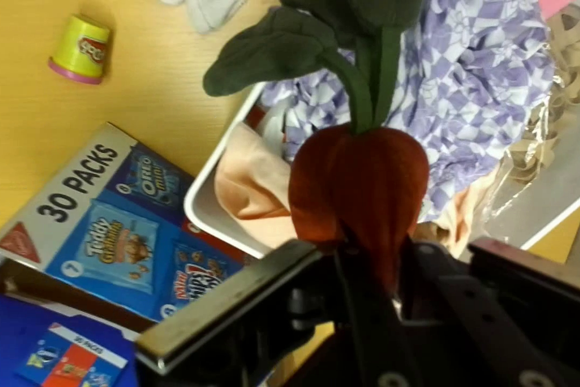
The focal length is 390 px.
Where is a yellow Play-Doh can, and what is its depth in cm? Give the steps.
Pixel: (76, 61)
Opposite edges: (70, 78), (98, 23)
Size in pixels = √((98 − 70)² + (78 − 23)²) = 62 px
Real size ≈ 6.0 cm
Distance = focal length × real size ÷ size in pixels = 390 × 6.0 ÷ 62 = 37.7 cm
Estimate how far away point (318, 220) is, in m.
0.155
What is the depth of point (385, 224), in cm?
13.8
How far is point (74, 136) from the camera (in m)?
0.466
